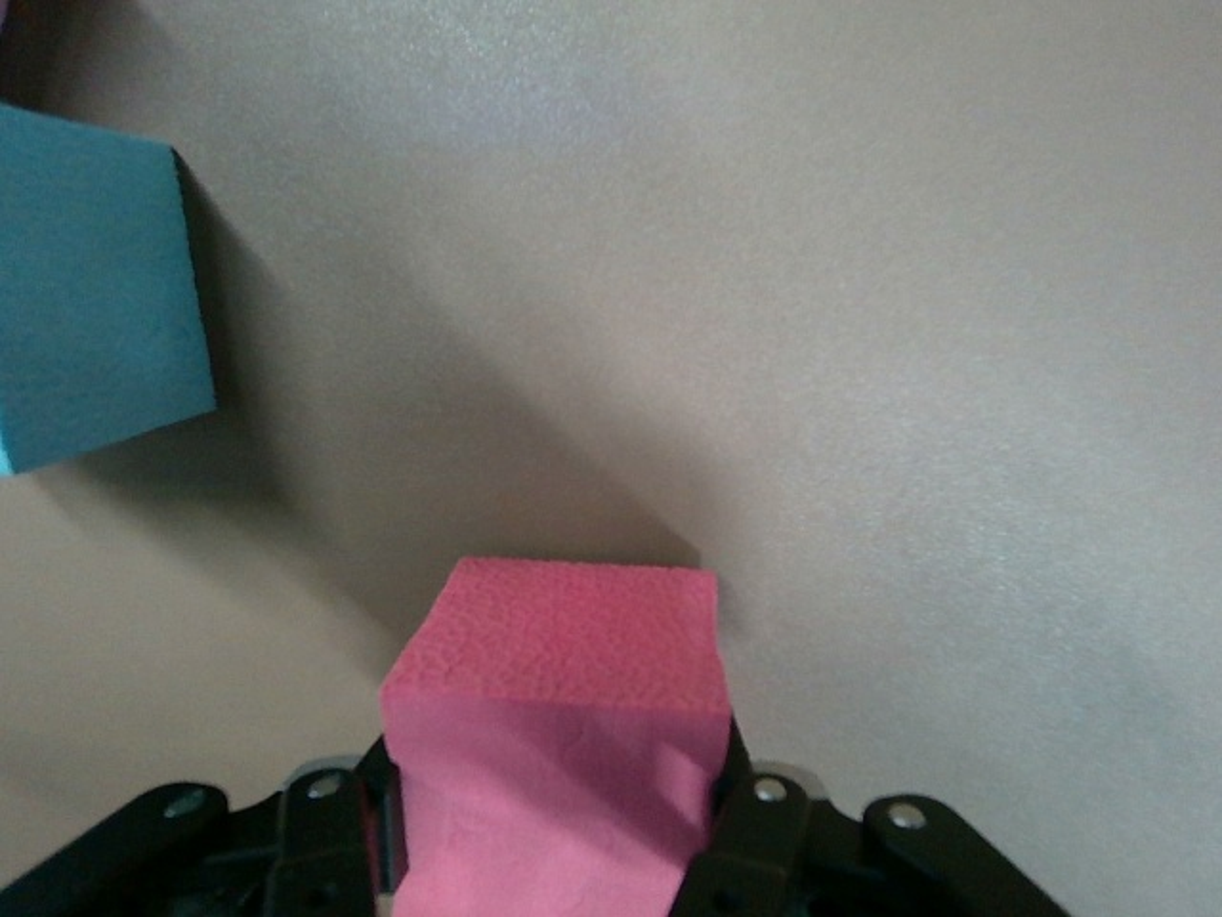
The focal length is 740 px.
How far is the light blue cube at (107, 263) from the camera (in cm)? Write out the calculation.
Actual span ≈ 6.2 cm
Edge pixels: (107, 130), (107, 446)
Span in the image = 446 - 130 = 316 px
Depth = focal length × actual span / span in the image = 740 × 6.2 / 316 = 14.5 cm
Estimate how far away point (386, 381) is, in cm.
17.2
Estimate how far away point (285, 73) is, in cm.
15.6
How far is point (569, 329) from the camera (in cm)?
16.6
